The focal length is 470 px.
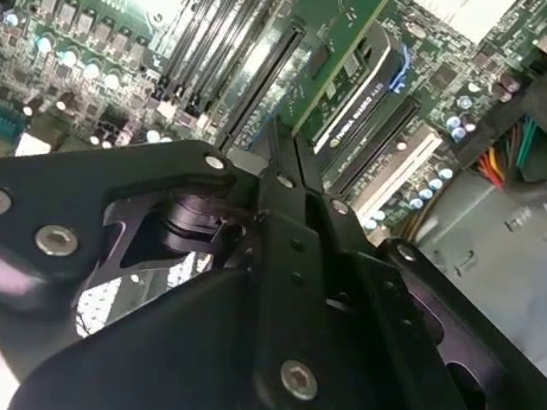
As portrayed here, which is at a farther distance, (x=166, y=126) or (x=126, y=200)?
(x=166, y=126)

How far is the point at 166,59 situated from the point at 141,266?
0.187m

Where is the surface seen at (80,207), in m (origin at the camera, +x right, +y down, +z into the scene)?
(-0.034, 0.001, 0.080)

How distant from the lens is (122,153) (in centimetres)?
10.0

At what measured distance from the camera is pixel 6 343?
0.066m

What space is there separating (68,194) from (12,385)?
32 millimetres

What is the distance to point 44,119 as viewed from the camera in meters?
0.278

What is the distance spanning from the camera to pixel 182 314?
7.6 centimetres

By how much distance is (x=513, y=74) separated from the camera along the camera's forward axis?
0.266 m

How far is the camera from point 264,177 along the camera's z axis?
124 millimetres

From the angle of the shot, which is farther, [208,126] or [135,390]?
[208,126]

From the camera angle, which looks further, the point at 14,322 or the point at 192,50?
the point at 192,50

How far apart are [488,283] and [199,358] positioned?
0.725 ft

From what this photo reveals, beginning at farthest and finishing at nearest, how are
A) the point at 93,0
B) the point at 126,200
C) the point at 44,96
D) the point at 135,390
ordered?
the point at 44,96 > the point at 93,0 > the point at 126,200 > the point at 135,390

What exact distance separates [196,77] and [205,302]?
0.210m

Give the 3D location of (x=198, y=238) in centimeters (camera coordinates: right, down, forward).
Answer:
(-1.8, 0.8, 11.5)

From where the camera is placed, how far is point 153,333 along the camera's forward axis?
0.232 feet

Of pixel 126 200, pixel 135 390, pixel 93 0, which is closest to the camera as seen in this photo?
pixel 135 390

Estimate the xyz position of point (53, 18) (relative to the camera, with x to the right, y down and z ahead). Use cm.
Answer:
(-12.1, -10.3, 24.7)

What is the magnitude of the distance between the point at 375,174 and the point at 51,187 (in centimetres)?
24.9

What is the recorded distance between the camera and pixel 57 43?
0.256 metres

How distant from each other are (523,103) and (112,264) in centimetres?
23.2

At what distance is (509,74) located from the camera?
0.266 m
